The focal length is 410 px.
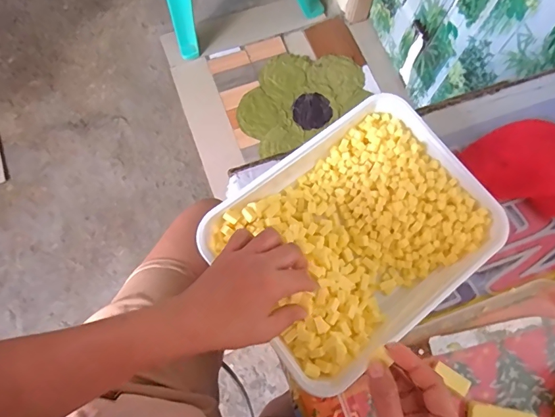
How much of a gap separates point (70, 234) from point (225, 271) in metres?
1.04

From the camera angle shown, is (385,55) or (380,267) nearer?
(380,267)

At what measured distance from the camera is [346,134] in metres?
0.50

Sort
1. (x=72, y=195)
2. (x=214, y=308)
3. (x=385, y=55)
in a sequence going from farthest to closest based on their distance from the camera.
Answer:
(x=385, y=55) → (x=72, y=195) → (x=214, y=308)

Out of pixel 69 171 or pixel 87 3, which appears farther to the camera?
pixel 87 3

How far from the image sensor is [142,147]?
1.34m

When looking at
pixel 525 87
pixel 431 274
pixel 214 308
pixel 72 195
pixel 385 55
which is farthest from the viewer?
pixel 385 55

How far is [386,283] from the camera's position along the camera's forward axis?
1.590 ft

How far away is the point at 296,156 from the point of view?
0.47 meters

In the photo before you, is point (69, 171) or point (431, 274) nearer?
point (431, 274)

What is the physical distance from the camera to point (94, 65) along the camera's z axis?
4.613ft

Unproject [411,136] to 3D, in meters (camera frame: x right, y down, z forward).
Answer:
(0.166, -0.089, 0.496)

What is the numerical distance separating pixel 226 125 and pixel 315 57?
1.361ft

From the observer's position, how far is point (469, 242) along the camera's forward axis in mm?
472

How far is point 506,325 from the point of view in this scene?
484 mm

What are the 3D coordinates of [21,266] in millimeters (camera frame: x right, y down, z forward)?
(-738, 165, 1211)

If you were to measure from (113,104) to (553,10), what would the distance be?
1235 mm

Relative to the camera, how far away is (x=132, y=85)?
1.40 m

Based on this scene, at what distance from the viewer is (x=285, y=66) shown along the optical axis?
1.42 m

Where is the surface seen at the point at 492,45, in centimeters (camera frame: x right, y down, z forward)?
(50.7, -38.3, 92.8)

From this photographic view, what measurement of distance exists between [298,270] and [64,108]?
124.5cm

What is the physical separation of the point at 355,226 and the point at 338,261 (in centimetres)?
5.2

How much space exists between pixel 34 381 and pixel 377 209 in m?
0.37
